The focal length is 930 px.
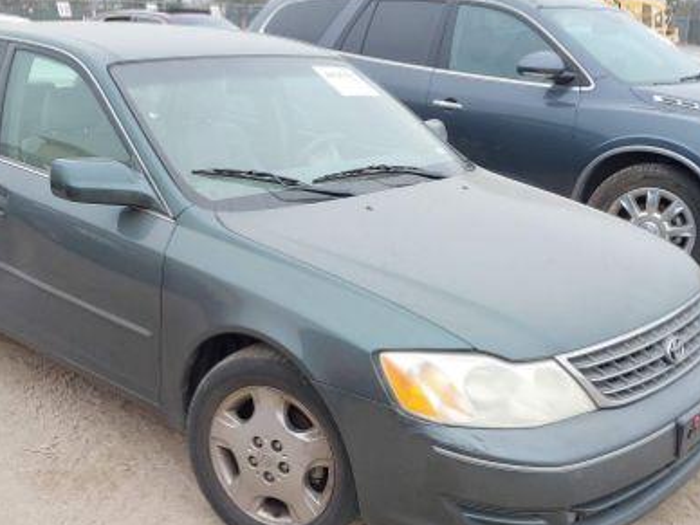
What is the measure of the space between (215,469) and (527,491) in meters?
1.09

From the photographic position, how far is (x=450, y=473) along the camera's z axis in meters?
2.49

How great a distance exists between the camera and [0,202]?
12.4 ft

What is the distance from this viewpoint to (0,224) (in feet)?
12.4

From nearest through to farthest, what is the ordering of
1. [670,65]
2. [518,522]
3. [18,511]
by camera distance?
[518,522] < [18,511] < [670,65]

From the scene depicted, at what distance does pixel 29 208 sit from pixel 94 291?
1.67 feet

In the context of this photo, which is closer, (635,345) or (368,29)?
(635,345)

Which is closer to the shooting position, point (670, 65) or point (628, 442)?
point (628, 442)

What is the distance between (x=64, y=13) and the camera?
1233 inches

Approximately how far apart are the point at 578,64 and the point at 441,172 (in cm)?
259

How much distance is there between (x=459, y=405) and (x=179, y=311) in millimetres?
1054

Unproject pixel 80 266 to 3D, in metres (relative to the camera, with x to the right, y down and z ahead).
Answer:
(-0.99, 0.01, 3.42)

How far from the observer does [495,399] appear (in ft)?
8.24

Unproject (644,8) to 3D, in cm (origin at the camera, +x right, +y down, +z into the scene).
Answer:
(1009, -869, 3232)

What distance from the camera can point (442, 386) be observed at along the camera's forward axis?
252 centimetres

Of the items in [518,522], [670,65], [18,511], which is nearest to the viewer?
[518,522]

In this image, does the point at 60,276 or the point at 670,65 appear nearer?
the point at 60,276

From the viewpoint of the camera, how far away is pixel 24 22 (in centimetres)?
439

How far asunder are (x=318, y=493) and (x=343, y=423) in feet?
1.15

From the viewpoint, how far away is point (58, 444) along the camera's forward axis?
12.1 ft

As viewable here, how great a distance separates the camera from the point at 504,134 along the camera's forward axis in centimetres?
623

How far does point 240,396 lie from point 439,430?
0.74m

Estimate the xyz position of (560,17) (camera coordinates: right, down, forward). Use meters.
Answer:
(1.41, -1.65, 6.34)
